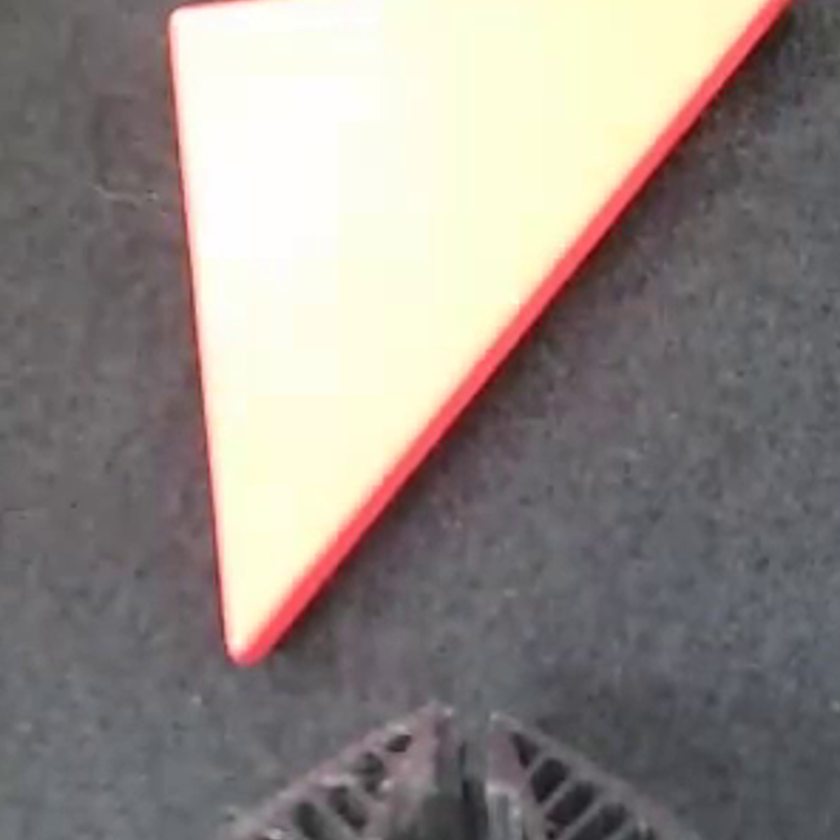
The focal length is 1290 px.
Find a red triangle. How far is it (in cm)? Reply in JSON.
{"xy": [381, 219], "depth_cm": 13.3}
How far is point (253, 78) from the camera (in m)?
0.134
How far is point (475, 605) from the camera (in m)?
0.139
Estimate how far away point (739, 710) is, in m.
0.138
